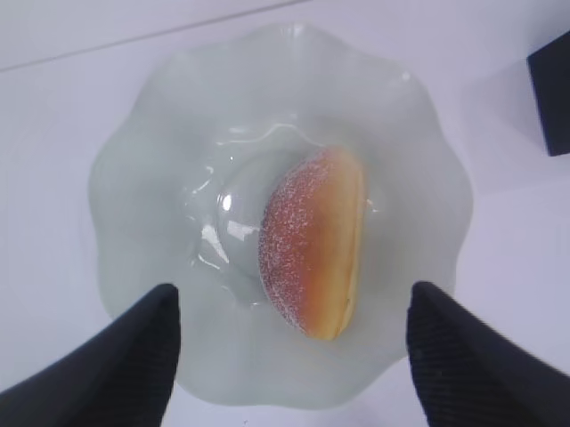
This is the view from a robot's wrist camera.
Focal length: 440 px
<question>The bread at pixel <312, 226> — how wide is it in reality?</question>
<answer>Just about 5.8 centimeters.</answer>
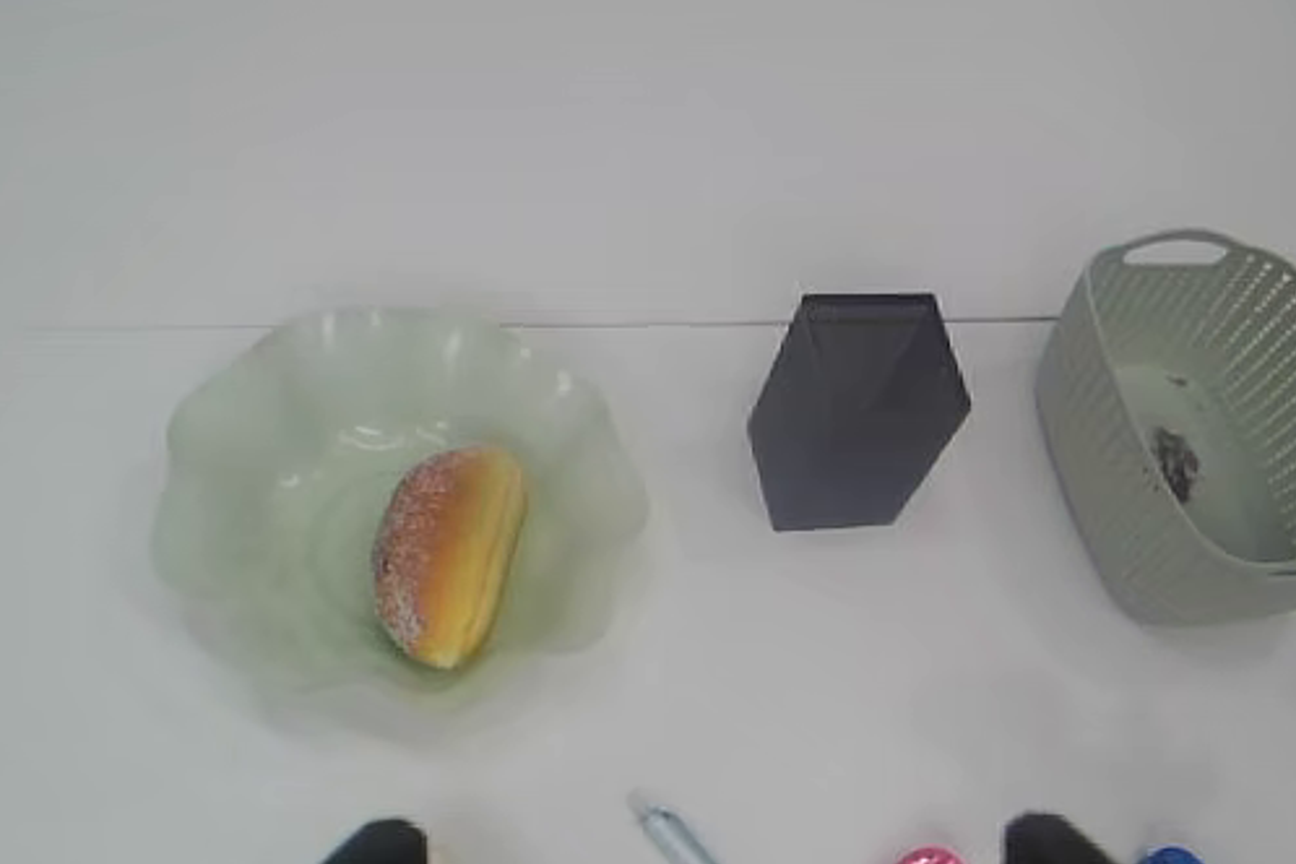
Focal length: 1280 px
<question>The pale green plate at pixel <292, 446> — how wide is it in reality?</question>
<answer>Just about 21.4 centimeters.</answer>
